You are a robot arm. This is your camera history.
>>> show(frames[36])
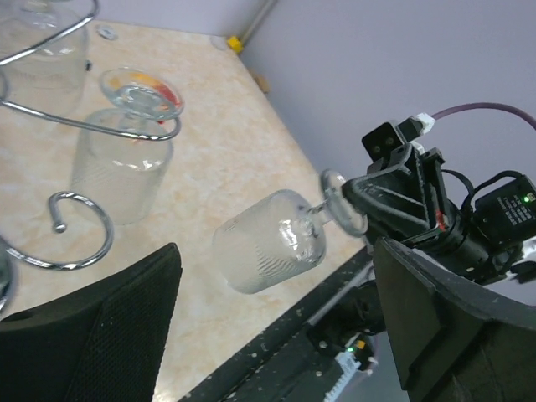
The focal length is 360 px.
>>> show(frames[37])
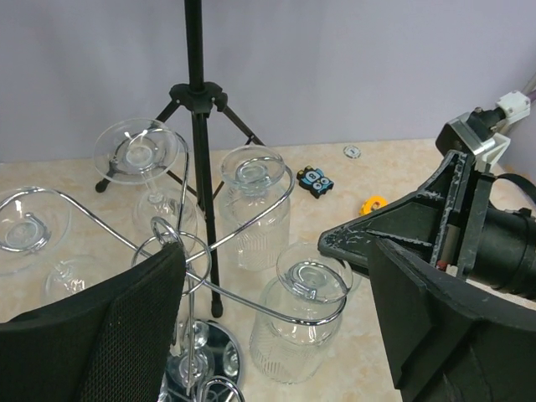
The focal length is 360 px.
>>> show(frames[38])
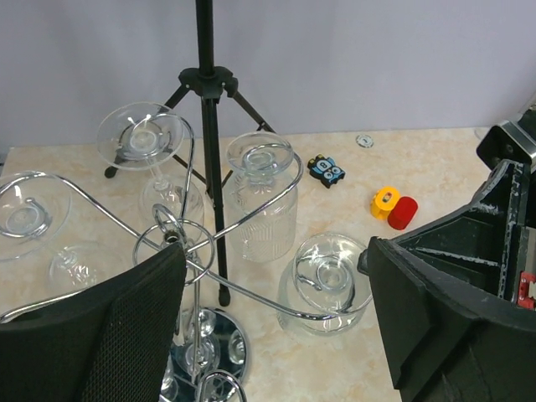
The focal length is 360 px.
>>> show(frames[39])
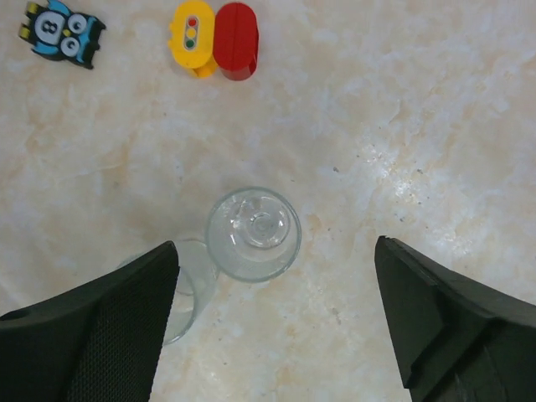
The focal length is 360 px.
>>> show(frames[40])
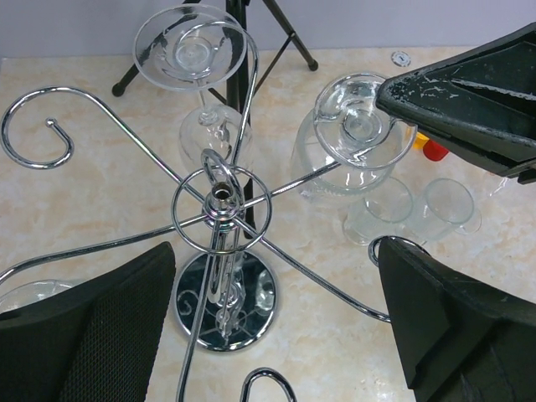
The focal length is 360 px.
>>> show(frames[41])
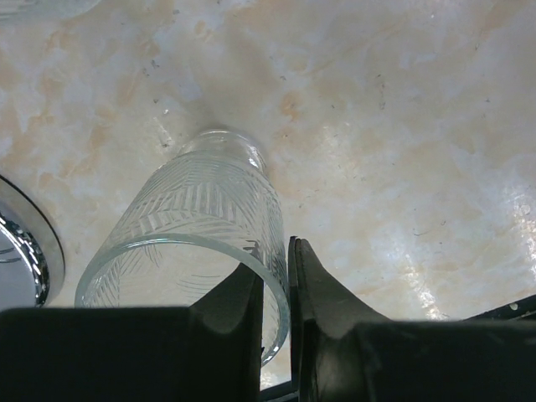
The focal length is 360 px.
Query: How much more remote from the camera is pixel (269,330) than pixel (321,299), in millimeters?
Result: 39 millimeters
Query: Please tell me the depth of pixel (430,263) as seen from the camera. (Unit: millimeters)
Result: 243 millimeters
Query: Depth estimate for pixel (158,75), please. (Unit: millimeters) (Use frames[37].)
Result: 642 millimeters
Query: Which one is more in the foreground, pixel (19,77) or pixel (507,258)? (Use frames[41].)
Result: Pixel (19,77)
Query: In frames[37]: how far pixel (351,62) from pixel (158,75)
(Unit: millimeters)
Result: 364 millimeters
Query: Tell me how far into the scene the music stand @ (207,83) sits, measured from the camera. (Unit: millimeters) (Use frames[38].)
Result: 458 millimeters
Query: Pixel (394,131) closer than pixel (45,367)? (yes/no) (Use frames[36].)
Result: No
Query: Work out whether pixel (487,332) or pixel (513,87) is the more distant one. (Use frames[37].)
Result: Pixel (513,87)
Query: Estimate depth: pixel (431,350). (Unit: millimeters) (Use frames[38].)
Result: 87 millimeters
